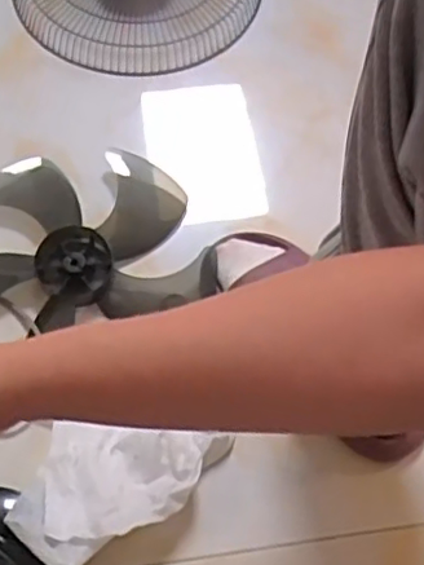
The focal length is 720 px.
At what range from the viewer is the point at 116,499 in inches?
24.15

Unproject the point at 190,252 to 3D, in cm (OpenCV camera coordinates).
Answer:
(-2.2, -3.1, 73.5)

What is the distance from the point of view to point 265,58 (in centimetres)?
84.6

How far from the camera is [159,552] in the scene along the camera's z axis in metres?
0.65

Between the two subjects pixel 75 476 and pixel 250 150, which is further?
pixel 250 150

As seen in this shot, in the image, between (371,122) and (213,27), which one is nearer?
(371,122)

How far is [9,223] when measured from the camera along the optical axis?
0.75 meters

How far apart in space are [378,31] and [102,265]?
1.379ft

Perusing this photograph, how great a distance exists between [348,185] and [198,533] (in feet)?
1.16

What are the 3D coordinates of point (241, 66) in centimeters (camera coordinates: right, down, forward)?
(3.5, -25.9, 83.8)

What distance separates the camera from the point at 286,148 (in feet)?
2.73

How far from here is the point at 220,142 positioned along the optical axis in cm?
82.5

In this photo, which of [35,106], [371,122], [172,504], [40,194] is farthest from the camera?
[35,106]

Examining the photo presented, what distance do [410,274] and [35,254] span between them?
1.573 feet

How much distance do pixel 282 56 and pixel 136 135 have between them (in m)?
0.21

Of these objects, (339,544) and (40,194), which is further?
(40,194)

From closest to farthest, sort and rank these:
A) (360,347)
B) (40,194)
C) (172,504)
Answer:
(360,347)
(172,504)
(40,194)

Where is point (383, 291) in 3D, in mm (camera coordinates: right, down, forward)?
(77, 3, 334)

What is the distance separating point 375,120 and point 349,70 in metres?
0.50

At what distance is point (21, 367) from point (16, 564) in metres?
0.30

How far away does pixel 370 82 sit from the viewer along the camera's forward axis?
38.8cm

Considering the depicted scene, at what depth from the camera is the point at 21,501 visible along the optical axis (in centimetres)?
62.8

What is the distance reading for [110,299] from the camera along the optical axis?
730mm
